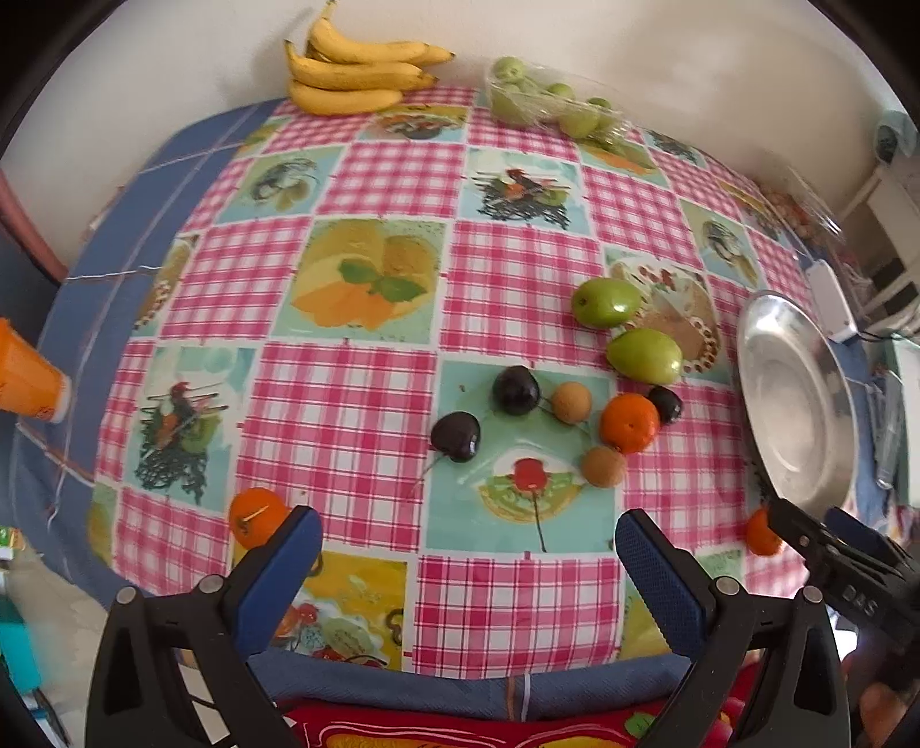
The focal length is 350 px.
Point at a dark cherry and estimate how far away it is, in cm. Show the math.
Position in the image: (455, 435)
Opposite edges: (437, 421), (477, 447)
Size in pixels = sqrt((477 - 437)**2 + (447 - 421)**2) = 48 px
Real size ~ 2.6 cm
Distance = focal length * real size / size in pixels = 350 * 2.6 / 48 = 19.0 cm
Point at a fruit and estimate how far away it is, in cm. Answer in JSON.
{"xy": [643, 354], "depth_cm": 19.2}
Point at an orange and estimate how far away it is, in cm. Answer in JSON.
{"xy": [631, 424], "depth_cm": 18.3}
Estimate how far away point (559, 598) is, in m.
0.18
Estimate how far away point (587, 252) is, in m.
0.24
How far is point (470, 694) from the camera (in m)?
0.16
